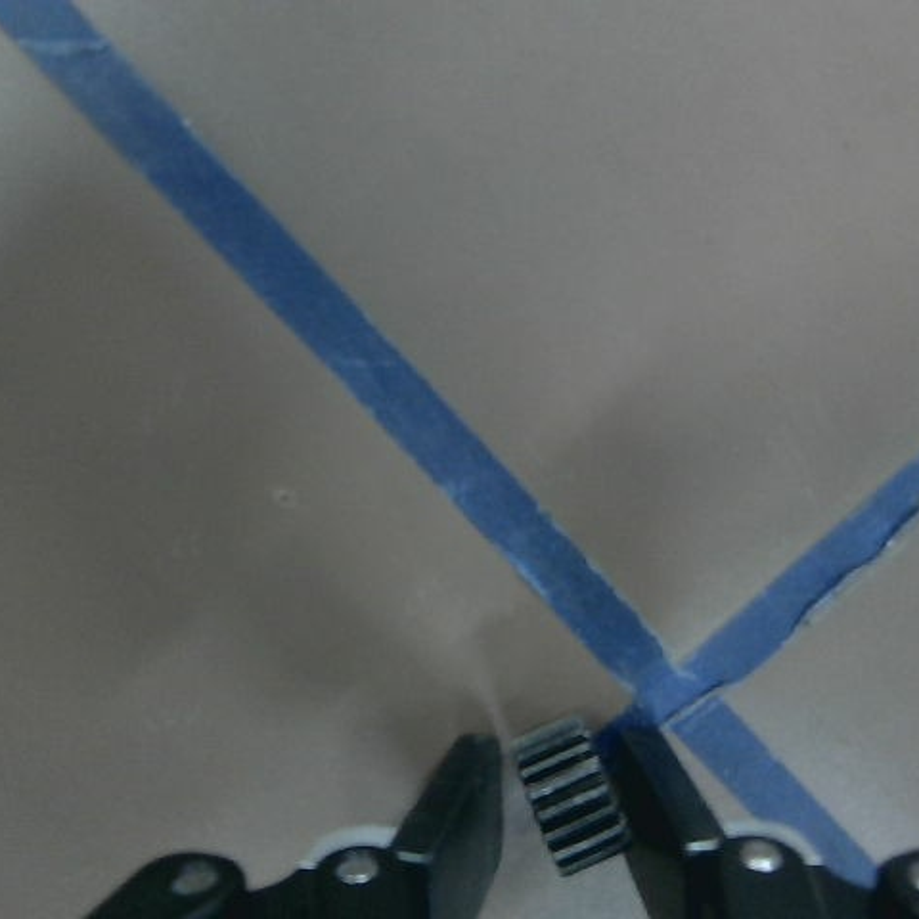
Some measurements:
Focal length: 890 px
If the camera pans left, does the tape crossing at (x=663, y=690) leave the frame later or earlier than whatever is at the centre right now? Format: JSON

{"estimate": "earlier"}

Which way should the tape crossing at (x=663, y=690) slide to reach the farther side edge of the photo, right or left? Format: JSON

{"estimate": "left"}

